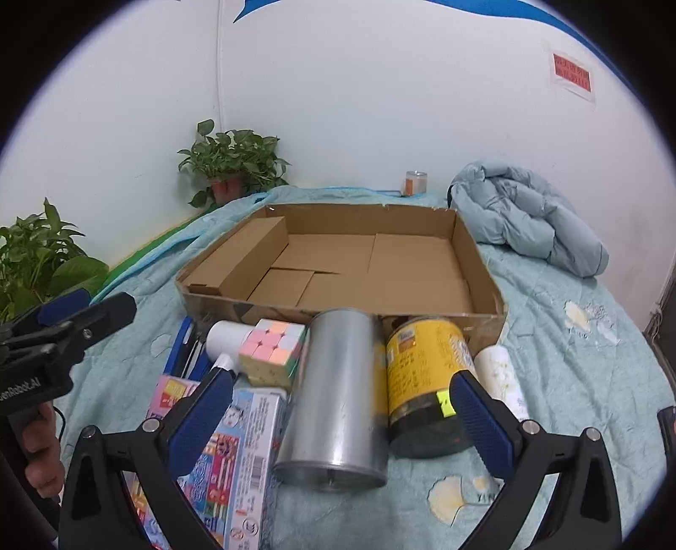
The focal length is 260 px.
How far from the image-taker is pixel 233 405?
0.17m

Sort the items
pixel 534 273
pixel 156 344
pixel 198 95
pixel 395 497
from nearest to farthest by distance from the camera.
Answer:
1. pixel 395 497
2. pixel 156 344
3. pixel 534 273
4. pixel 198 95

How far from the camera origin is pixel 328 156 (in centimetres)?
95.8

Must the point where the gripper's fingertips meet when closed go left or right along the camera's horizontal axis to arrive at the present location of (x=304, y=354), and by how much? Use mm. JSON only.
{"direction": "left", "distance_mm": 33}

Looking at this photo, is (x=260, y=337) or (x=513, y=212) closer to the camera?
(x=260, y=337)

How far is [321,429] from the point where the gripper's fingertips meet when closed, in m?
0.05

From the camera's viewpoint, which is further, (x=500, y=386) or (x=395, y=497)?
(x=500, y=386)

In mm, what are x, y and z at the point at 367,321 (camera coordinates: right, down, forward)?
(24, 29, 234)

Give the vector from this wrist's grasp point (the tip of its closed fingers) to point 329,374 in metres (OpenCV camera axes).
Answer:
(-0.009, 0.026, 0.053)

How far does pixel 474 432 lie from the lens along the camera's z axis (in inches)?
2.99

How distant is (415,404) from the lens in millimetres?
160

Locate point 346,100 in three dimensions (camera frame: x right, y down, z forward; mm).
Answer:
(21, -738, 811)

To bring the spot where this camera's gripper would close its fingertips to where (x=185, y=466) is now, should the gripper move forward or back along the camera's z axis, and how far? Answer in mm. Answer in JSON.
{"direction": "back", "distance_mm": 73}

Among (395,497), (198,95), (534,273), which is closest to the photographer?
(395,497)

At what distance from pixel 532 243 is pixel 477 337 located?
0.38 meters

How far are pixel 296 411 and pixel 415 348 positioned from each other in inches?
4.18

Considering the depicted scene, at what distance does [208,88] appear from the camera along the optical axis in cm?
75.5

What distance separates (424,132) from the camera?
0.83 m

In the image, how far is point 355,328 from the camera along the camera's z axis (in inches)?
8.77

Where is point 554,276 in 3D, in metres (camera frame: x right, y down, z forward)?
(0.467, -0.029, 0.418)

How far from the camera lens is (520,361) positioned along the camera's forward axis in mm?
249

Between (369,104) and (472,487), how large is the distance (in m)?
1.10

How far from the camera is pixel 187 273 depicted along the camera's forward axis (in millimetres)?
350

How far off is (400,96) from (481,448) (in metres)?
1.07

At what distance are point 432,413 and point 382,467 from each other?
0.05 metres

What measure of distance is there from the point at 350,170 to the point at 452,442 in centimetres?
101.6

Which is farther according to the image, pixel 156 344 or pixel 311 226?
pixel 311 226
